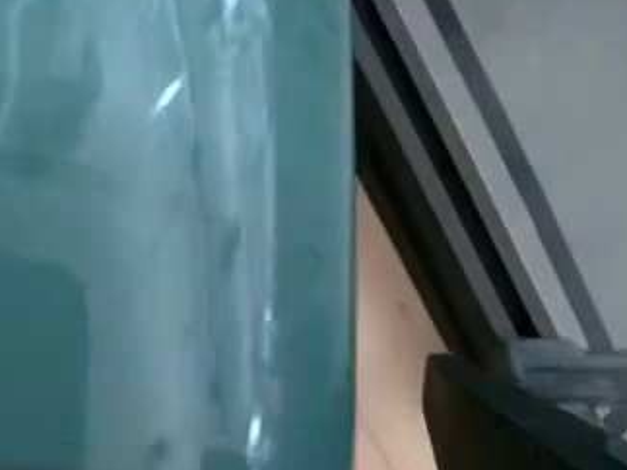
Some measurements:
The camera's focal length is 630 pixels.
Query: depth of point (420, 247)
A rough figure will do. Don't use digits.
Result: nineteen centimetres
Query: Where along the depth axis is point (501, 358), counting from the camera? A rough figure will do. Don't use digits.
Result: twenty centimetres
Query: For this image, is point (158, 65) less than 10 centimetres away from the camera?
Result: yep
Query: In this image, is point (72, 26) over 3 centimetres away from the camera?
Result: yep
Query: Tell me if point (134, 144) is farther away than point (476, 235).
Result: nope
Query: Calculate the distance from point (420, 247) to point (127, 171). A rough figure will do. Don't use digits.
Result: thirteen centimetres
